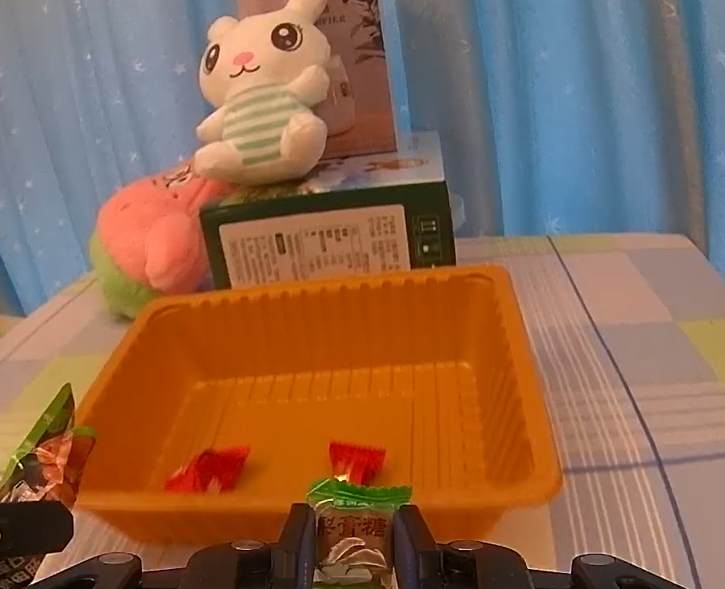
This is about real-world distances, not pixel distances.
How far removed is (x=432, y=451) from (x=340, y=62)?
0.38m

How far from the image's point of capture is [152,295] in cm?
57.3

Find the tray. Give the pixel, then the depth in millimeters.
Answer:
(322, 311), 428 millimeters

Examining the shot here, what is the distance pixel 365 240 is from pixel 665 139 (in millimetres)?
407

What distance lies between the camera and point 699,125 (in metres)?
0.58

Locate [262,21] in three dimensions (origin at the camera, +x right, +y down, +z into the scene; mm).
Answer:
(-85, -240, 479)

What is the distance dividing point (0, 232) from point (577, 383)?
133.1 cm

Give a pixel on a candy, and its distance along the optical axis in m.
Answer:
(355, 534), 0.121 m

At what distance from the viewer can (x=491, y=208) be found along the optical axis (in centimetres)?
71.9

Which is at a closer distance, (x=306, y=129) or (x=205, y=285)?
(x=306, y=129)

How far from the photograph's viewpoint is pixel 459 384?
0.41 meters

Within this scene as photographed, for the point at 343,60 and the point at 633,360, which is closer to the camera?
the point at 633,360

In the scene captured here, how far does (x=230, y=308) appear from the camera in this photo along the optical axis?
43.5 cm

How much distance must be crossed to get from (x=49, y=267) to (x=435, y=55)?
1007mm

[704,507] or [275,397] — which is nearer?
[704,507]

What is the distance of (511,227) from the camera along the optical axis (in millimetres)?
767

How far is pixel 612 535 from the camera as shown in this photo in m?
0.28

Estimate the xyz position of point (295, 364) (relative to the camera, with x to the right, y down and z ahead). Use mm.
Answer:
(-50, 51, 441)

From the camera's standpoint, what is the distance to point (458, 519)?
26.4cm
